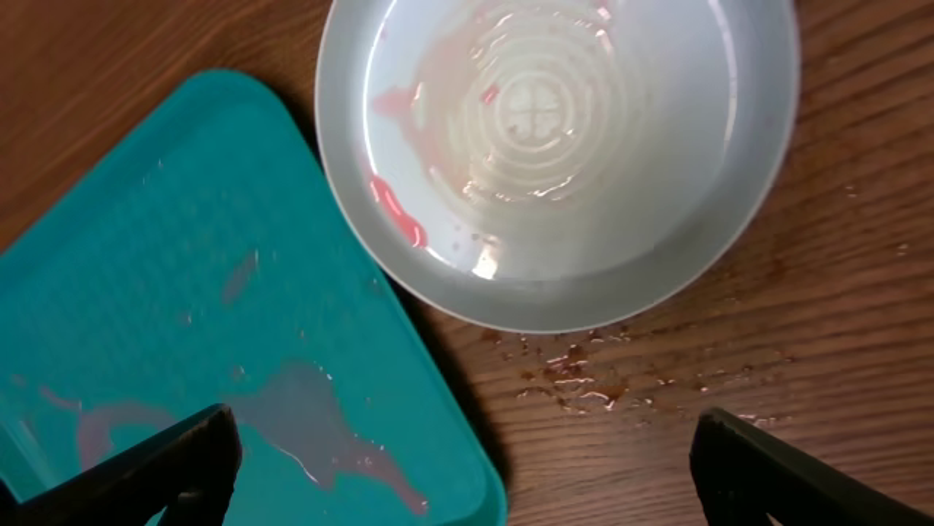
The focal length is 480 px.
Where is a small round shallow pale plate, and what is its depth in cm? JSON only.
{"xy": [552, 132], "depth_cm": 20.4}
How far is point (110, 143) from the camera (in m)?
0.286
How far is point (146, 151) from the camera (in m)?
0.268
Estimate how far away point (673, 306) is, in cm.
21.6
